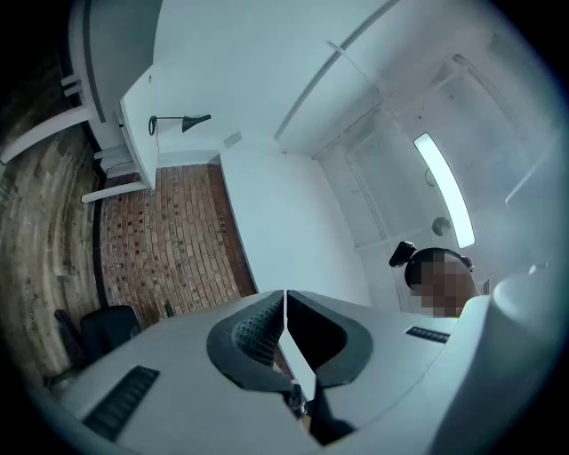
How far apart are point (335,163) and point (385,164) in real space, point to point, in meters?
Estimated: 0.73 m.
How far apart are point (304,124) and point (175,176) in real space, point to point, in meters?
Estimated: 1.51 m.
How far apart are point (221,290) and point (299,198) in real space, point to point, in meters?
Estimated: 1.28 m.
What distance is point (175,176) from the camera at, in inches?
Approximately 42 in.
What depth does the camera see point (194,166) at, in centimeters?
The depth is 121 cm.
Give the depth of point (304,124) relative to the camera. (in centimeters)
134 cm.
